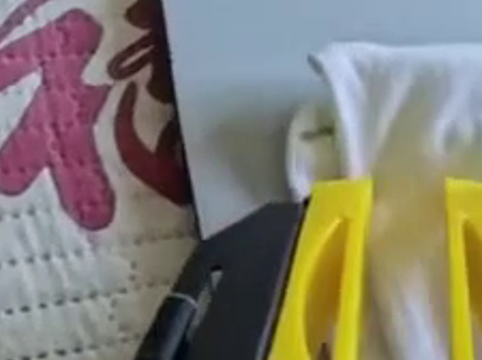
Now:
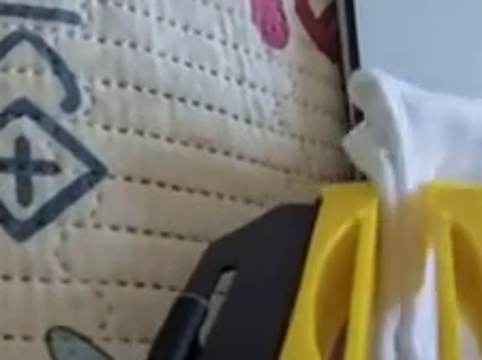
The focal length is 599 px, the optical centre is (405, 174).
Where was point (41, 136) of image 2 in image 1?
out of view
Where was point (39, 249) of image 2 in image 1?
out of view
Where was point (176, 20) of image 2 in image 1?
out of view
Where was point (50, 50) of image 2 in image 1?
out of view
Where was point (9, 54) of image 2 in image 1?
out of view
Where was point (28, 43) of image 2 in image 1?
out of view
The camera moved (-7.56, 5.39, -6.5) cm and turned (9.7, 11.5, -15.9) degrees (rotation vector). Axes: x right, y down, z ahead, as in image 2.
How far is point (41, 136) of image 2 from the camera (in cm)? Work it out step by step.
Match in image 1: out of view, so can't triangulate
Estimated depth: about 13.0 cm
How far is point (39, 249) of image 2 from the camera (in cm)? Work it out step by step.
Match in image 1: out of view, so can't triangulate
Estimated depth: about 12.0 cm
